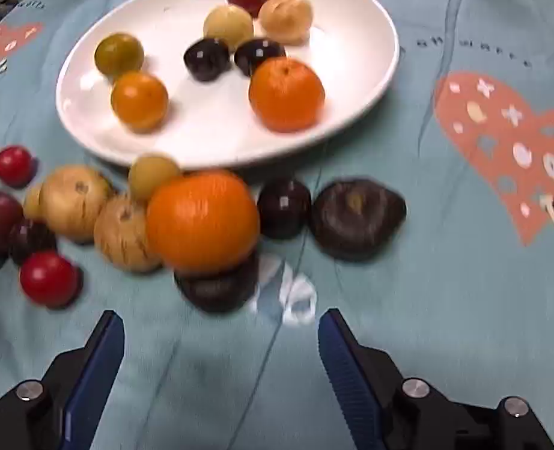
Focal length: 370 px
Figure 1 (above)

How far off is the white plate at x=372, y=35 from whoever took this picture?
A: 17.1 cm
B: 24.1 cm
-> B: 24.1 cm
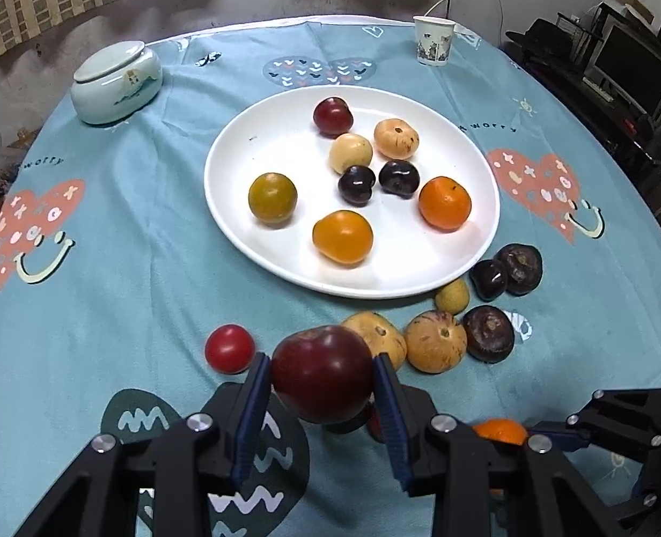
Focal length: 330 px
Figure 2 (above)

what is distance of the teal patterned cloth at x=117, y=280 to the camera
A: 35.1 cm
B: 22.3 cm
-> B: 22.3 cm
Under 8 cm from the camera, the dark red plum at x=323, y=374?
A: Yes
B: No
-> B: No
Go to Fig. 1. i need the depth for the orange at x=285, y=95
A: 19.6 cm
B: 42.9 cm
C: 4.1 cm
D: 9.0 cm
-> A: 19.6 cm
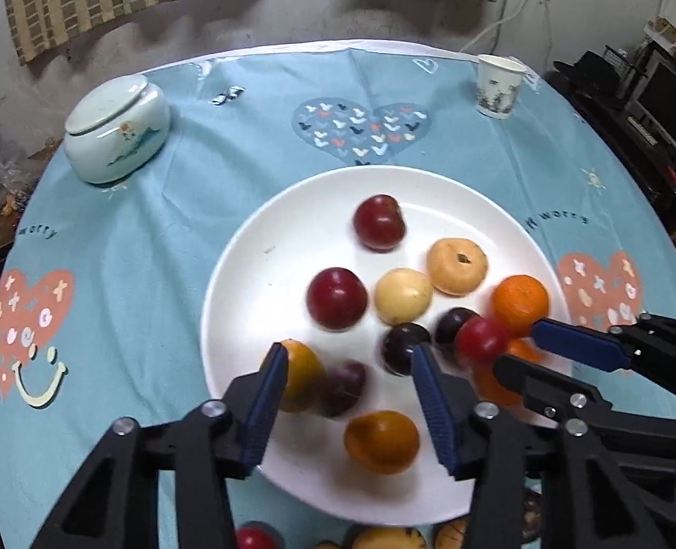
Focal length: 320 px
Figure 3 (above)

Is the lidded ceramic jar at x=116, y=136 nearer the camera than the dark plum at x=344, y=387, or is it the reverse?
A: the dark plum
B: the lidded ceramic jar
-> A: the dark plum
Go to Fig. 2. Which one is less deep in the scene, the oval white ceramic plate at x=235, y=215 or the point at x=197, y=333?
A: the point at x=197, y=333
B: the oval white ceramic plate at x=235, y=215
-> A: the point at x=197, y=333
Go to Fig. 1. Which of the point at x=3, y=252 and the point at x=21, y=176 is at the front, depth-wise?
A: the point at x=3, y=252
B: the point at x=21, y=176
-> A: the point at x=3, y=252
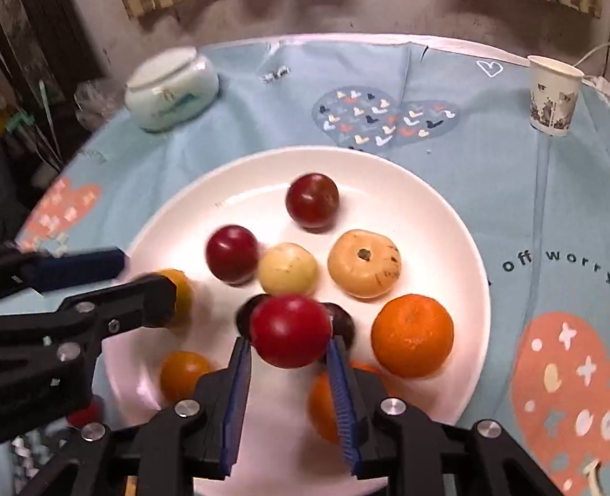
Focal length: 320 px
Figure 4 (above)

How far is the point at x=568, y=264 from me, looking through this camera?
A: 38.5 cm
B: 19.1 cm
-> B: 19.1 cm
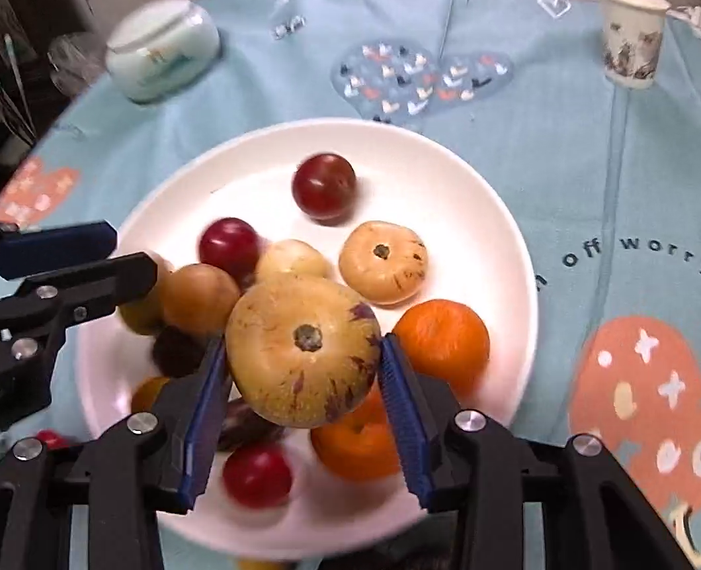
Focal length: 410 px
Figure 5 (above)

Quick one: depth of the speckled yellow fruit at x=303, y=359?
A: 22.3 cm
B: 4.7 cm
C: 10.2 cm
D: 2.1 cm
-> C: 10.2 cm
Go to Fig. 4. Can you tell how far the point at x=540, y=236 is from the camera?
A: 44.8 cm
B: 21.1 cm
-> B: 21.1 cm
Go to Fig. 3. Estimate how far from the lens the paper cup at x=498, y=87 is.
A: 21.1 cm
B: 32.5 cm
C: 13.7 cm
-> B: 32.5 cm
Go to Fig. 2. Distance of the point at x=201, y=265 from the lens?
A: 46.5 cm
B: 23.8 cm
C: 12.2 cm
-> B: 23.8 cm
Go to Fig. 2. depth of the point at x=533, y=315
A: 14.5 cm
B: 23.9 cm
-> B: 23.9 cm
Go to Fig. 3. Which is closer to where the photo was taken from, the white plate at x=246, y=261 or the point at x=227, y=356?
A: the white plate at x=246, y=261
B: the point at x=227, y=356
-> B: the point at x=227, y=356
